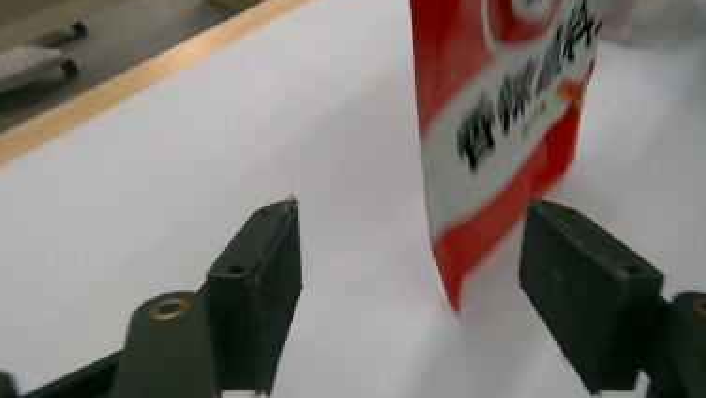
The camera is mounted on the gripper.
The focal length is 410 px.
**Need depth of the point at <352, 315> from the camera. (in metres)**
0.219 metres

**How far back from the lens is the point at <523, 191>? (in metres)**
0.215 metres

**From where this photo was taken, how far away is the point at <669, 2>? (in metres)**
0.333 metres

**How far does the camera sit from the point at <469, 89>? (in metres)**
0.144 metres

**please estimate depth for the point at <19, 27>
(in metres)**
1.110 metres

**From where this photo was taken, how far away is the point at <469, 381>? (in metres)**
0.190 metres

**What's the depth to the point at <174, 204>? (in metres)**
0.286 metres

